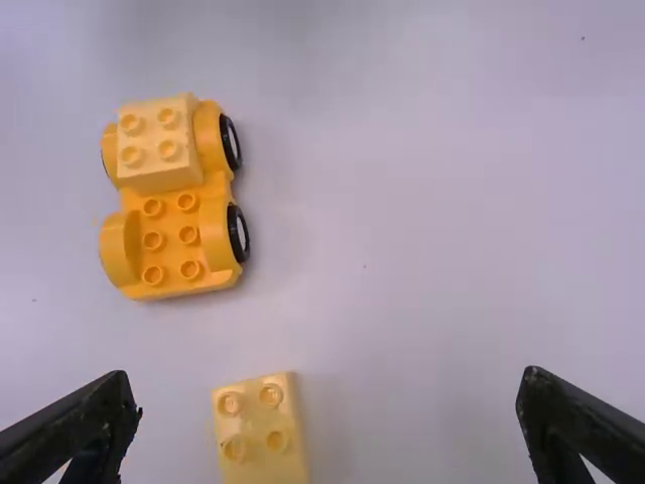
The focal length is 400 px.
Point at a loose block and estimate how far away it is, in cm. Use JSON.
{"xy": [260, 435], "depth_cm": 14.9}
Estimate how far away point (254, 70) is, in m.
0.224
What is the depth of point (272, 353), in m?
0.178
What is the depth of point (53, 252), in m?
0.199
